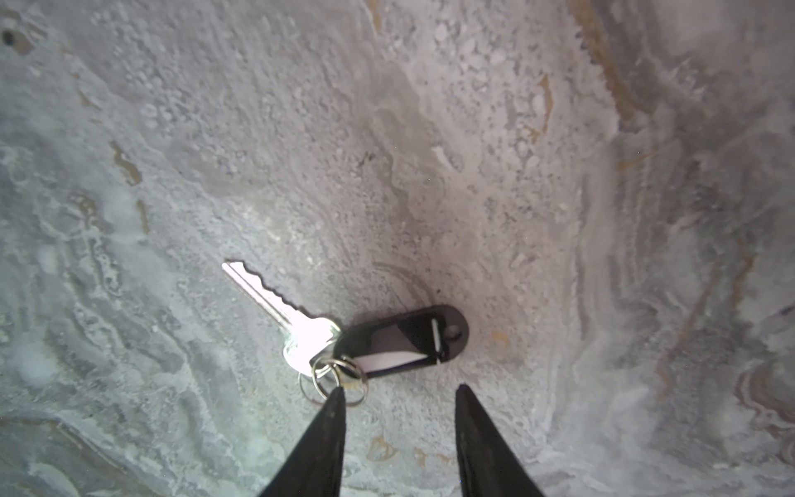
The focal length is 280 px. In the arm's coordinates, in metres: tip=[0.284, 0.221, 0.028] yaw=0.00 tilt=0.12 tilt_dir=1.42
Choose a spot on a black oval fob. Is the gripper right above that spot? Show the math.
Black oval fob: pixel (417, 338)
Where the gripper would land: (396, 369)
Offset right in the image ≈ 0.009 m
Offset up in the image ≈ 0.013 m
Image right, in the arm's axes = (cos(yaw), sin(yaw)) = (cos(0.00), sin(0.00)) = (1.000, 0.000)
Image up, in the arm's axes = (-sin(yaw), cos(yaw)) = (0.000, 1.000)
Move = offset right × image right + offset up × image up = 0.009 × (1.000, 0.000) + 0.013 × (0.000, 1.000) = (0.009, 0.013) m
Target = tip + move = (0.284, 0.221) + (0.009, 0.013) = (0.293, 0.234) m
Distance to move = √(0.009² + 0.013²) = 0.016 m
Lined up (within 0.02 m)? 0.016 < 0.02, so yes
